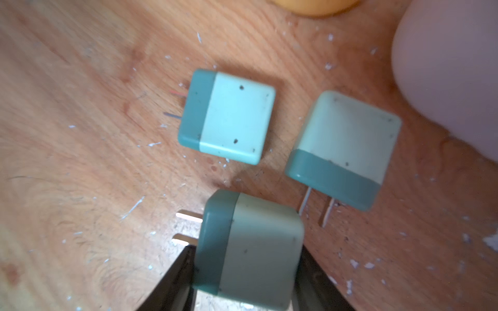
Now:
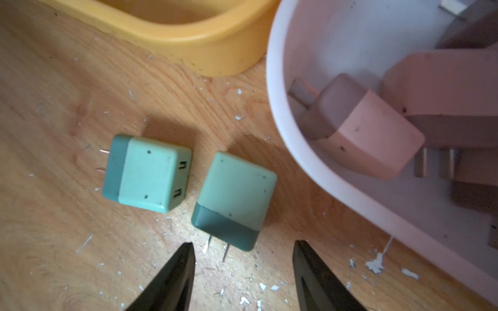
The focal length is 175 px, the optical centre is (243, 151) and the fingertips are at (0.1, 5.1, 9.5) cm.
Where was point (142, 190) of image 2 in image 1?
[230, 134]
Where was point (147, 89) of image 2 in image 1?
[219, 32]
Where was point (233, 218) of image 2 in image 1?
[351, 168]
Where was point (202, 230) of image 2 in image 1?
[305, 183]
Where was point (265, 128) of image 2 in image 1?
[361, 79]
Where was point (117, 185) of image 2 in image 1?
[200, 126]
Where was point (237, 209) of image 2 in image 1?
[357, 158]
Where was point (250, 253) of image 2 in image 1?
[341, 224]
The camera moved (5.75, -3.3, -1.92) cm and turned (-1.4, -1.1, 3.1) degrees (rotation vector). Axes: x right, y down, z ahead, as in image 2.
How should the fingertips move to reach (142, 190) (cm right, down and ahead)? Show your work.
Same point in image 1: (230, 134)
Lens distortion: small
With the camera's turn undone = (230, 134) rotated by (1.4, 1.1, -3.1) degrees = (232, 130)
Disparity in x = 232 − 142 = 90 px
Pixels from centre = 232 − 243 = -11 px
Depth = (focal length × move right − pixels from centre × move ahead) / disparity = (175 × 5.75 − (-11) × (-1.92)) / 90 = (1006.25 − 21.12) / 90 = 985.13 / 90 = 10.9 cm
Right of the camera ≈ -6.3 cm
Down from the camera ≈ 2.3 cm
From the fingertips = (right, down, depth) − fingertips = (-6.3, 2.3, 10.9) − (0.1, 5.1, 9.5) = (-6.4, -2.8, 1.4) cm
Between the fingers? no
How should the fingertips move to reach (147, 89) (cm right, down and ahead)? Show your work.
Same point in image 1: (219, 32)
Lens distortion: small
With the camera's turn undone = (219, 32) rotated by (1.4, 1.1, -3.1) degrees = (215, 27)
Disparity in x = 215 − 147 = 68 px
Pixels from centre = 215 − 243 = -28 px
Depth = (focal length × move right − pixels from centre × move ahead) / disparity = (175 × 5.75 − (-28) × (-1.92)) / 68 = (1006.25 − 53.76) / 68 = 952.49 / 68 = 14.0 cm
Right of the camera ≈ -7.6 cm
Down from the camera ≈ -4.7 cm
From the fingertips = (right, down, depth) − fingertips = (-7.6, -4.7, 14.0) − (0.1, 5.1, 9.5) = (-7.7, -9.8, 4.5) cm
Between the fingers? no
